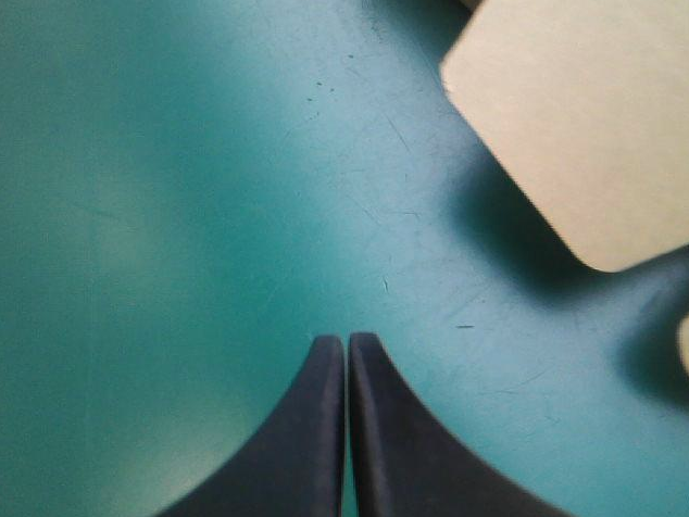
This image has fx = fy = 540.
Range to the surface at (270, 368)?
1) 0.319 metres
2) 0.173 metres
1
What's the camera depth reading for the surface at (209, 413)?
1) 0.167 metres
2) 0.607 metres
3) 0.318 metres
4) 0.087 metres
3
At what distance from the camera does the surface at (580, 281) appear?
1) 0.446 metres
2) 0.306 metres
2
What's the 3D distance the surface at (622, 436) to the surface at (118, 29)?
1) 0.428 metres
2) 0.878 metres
1
